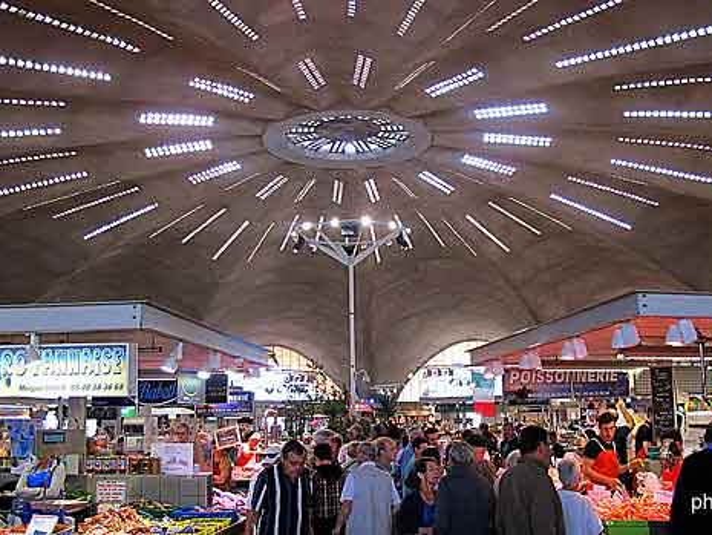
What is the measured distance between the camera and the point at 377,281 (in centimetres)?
3847

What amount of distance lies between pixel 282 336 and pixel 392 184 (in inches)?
714

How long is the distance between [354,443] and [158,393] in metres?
9.22

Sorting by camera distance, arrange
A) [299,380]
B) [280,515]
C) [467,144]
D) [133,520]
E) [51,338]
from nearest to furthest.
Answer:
[280,515] < [133,520] < [51,338] < [467,144] < [299,380]

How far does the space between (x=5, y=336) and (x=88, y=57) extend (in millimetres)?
5122

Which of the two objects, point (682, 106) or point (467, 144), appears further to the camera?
point (467, 144)

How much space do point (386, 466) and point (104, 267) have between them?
77.7 ft

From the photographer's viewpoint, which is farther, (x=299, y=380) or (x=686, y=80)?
(x=299, y=380)

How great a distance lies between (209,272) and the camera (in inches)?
1352

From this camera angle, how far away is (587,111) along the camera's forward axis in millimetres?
19005

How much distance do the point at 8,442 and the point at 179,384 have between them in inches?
232

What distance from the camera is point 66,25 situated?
15555 millimetres

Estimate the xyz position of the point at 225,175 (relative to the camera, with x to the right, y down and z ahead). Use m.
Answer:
(-3.41, -2.42, 24.95)

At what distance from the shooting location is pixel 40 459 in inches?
501

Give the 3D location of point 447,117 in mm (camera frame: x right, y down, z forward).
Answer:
(2000, -3266, 20429)

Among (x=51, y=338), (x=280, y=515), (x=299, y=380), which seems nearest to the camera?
(x=280, y=515)

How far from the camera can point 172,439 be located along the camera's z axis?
14.4 metres

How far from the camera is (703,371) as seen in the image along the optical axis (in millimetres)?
15735

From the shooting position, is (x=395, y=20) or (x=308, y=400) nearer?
(x=395, y=20)

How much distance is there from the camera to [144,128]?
65.7 ft

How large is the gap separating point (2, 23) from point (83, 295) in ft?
59.7

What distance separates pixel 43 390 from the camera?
39.4 ft

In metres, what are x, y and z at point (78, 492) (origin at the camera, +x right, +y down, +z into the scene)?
(-3.56, 2.89, 12.29)
